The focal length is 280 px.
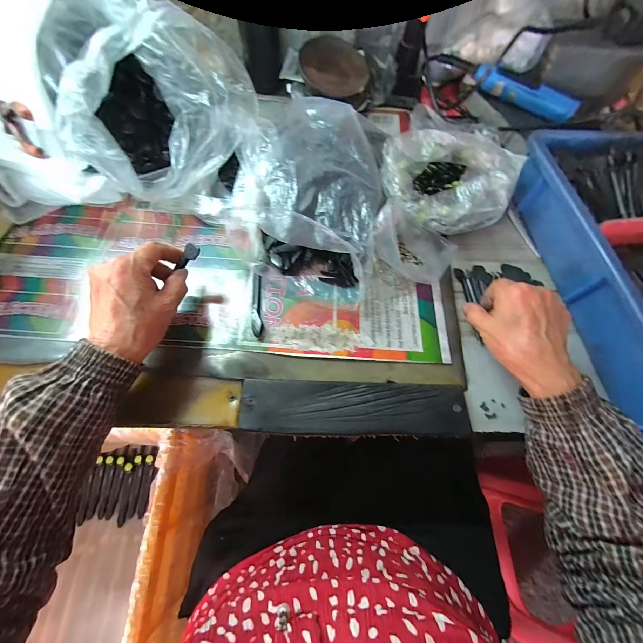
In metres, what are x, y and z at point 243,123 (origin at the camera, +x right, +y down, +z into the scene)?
(-0.100, -0.256, 0.359)

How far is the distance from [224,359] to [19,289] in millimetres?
259

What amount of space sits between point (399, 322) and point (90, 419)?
0.982ft

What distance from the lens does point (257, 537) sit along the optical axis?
34.4 cm

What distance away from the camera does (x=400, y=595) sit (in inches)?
9.16

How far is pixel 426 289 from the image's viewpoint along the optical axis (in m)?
0.352

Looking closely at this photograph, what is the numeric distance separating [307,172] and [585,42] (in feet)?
1.724

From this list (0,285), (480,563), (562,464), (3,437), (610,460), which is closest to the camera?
(3,437)

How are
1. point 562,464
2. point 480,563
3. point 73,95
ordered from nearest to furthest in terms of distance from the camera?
point 562,464, point 73,95, point 480,563

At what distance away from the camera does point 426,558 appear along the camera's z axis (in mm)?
319

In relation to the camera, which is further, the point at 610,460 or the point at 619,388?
the point at 619,388

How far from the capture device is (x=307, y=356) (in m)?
0.303

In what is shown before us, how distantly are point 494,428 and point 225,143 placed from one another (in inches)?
18.44

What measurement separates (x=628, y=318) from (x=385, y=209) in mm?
266

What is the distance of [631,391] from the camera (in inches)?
10.94

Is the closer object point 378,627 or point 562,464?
point 378,627

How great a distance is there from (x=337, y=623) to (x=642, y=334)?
365mm

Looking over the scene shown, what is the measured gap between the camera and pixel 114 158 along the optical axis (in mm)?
312

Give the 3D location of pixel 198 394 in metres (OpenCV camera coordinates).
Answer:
(-0.123, 0.073, 0.278)

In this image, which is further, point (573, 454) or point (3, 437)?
point (573, 454)

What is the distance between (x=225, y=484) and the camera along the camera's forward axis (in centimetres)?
59.2

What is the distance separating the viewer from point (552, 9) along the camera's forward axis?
454mm

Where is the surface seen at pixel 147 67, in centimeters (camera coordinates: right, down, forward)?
(-20.9, -30.4, 33.3)
